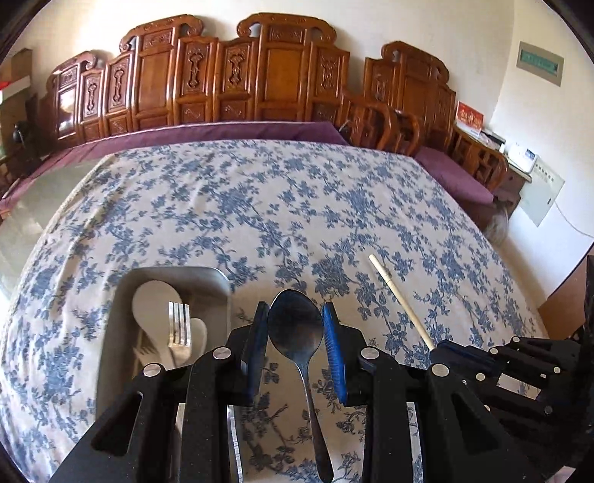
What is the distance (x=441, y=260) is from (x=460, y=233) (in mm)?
141

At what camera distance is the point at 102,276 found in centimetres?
24.3

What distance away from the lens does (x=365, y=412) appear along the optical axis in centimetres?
18.0

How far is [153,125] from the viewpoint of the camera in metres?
1.015

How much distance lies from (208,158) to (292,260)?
0.353m

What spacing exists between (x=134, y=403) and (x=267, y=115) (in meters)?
1.297

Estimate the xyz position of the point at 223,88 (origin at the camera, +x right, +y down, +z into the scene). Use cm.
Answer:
(-38.0, -80.6, 99.7)

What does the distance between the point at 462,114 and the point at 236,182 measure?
170.5 centimetres

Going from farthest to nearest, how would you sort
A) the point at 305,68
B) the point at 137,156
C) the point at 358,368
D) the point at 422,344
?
the point at 305,68
the point at 137,156
the point at 422,344
the point at 358,368

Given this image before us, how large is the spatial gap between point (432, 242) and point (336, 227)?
0.623ft

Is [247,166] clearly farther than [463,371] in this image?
Yes

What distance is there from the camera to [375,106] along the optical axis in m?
0.762

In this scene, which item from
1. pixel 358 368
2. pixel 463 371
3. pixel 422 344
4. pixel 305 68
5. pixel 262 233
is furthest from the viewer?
pixel 305 68

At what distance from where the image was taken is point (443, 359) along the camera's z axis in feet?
0.448

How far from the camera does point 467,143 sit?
1112 millimetres

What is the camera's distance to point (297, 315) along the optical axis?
12.8 centimetres

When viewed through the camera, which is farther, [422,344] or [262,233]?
[262,233]

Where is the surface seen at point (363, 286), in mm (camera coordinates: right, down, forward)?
(88, 59, 295)

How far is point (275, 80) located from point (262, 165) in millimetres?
861

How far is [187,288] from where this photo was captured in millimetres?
235

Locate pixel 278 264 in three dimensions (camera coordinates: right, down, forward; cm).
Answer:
(-2.5, 3.0, 30.5)

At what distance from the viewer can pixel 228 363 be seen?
0.244 ft
